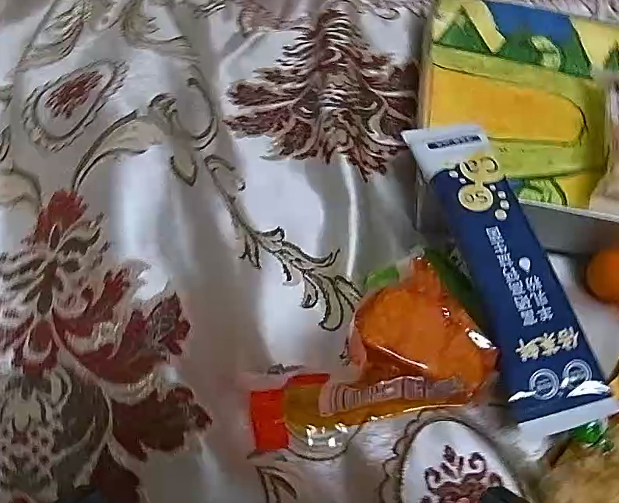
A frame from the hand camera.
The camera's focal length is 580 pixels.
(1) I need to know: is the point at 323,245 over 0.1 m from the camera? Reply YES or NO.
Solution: YES
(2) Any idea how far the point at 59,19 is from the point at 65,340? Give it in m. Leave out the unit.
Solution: 0.249
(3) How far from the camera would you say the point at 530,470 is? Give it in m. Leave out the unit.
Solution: 0.206
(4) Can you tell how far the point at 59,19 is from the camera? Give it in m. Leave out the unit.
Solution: 0.350
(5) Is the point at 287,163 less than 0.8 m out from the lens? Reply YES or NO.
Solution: YES
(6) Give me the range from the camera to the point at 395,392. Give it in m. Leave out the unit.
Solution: 0.214
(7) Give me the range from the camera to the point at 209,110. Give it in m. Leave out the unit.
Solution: 0.344
